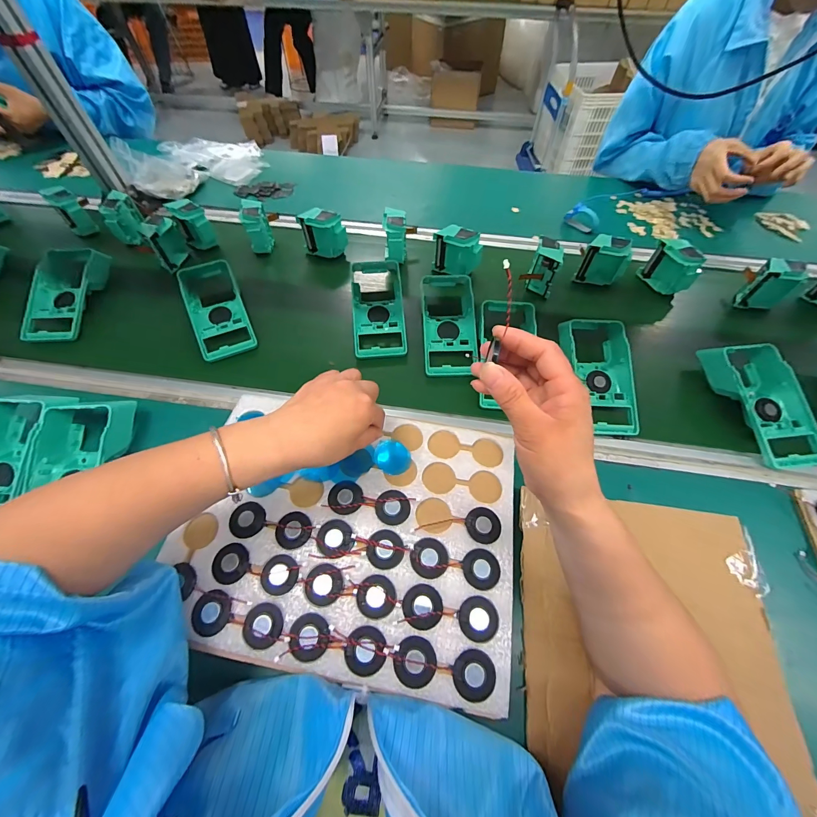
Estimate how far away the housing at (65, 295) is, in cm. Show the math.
Edges: (65, 249), (65, 342)
Real span ≈ 15.6 cm
Span in the image = 342 - 249 = 93 px
Focal length ≈ 350 px
Depth = focal length × real span / span in the image = 350 × 15.6 / 93 = 58.7 cm
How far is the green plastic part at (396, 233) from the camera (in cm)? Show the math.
Edges: (394, 209), (394, 261)
Real span ≈ 9.6 cm
Span in the image = 261 - 209 = 52 px
Depth = focal length × real span / span in the image = 350 × 9.6 / 52 = 64.6 cm
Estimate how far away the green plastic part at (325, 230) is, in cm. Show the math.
Edges: (302, 233), (346, 233)
Real span ≈ 8.5 cm
Span in the image = 346 - 302 = 44 px
Depth = focal length × real span / span in the image = 350 × 8.5 / 44 = 67.6 cm
